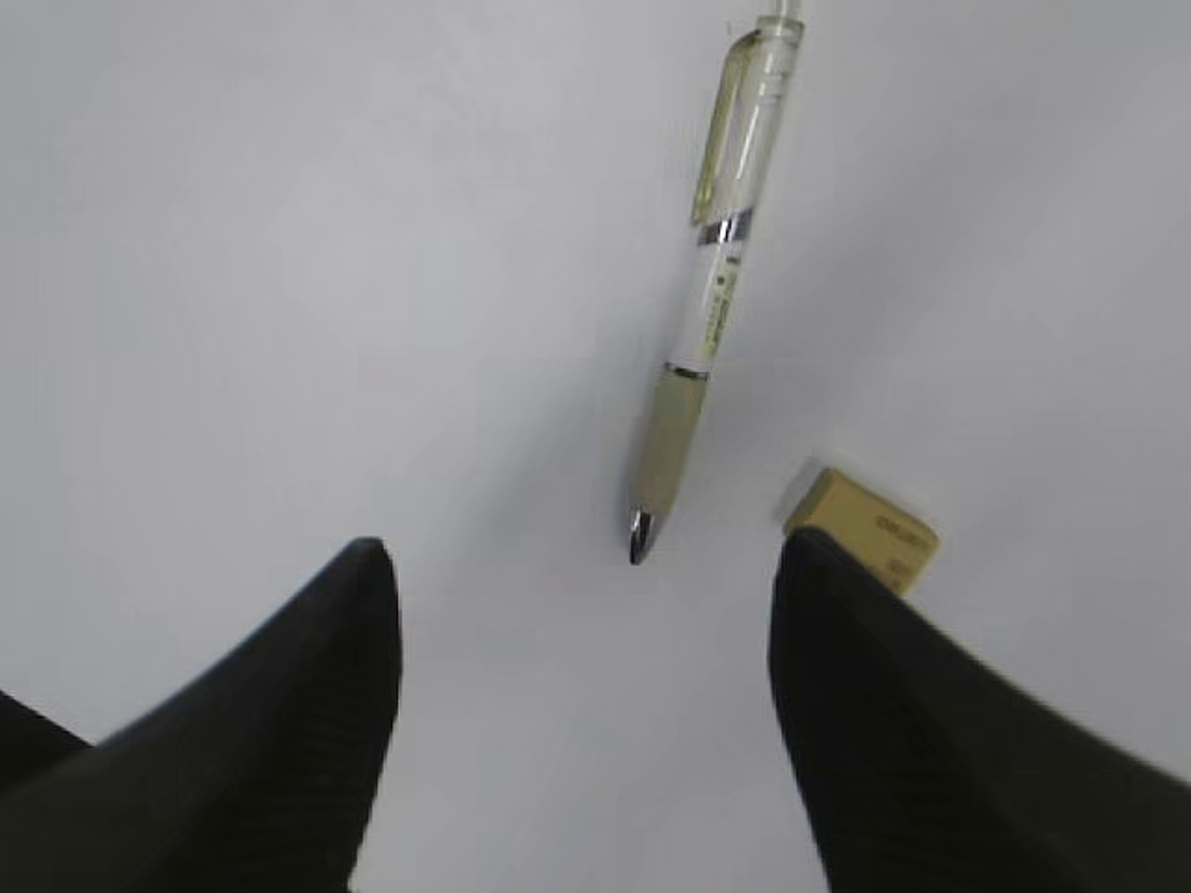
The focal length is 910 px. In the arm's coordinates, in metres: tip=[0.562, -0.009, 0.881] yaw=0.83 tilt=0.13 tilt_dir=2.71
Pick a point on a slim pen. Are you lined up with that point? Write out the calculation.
Slim pen: pixel (717, 306)
Going straight down, the gripper lands at: (600, 384)
Offset right in the picture ≈ 0.027 m
Offset up in the picture ≈ 0.021 m
Picture right, in the arm's axes = (cos(yaw), sin(yaw)) = (cos(0.83), sin(0.83)) = (0.675, 0.738)
Picture up, in the arm's axes = (-sin(yaw), cos(yaw)) = (-0.738, 0.675)
Move = offset right · picture right + offset up · picture up = 0.027 · (0.675, 0.738) + 0.021 · (-0.738, 0.675) = (0.003, 0.034) m
Target = tip + move = (0.562, -0.009) + (0.003, 0.034) = (0.565, 0.025) m
Distance to move = √(0.003² + 0.034²) = 0.034 m
Lined up (within 0.02 m)? 0.034 ≥ 0.02, so no
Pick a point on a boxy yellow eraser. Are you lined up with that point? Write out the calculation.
Boxy yellow eraser: pixel (860, 527)
Going straight down, the gripper lands at: (600, 384)
Offset right in the picture ≈ 0.064 m
Offset up in the picture ≈ -0.033 m
Picture right, in the arm's axes = (cos(yaw), sin(yaw)) = (cos(0.83), sin(0.83)) = (0.675, 0.738)
Picture up, in the arm's axes = (-sin(yaw), cos(yaw)) = (-0.738, 0.675)
Move = offset right · picture right + offset up · picture up = 0.064 · (0.675, 0.738) + (-0.033) · (-0.738, 0.675) = (0.068, 0.025) m
Target = tip + move = (0.562, -0.009) + (0.068, 0.025) = (0.630, 0.016) m
Distance to move = √(0.068² + 0.025²) = 0.072 m
Lined up (within 0.02 m)? 0.072 ≥ 0.02, so no
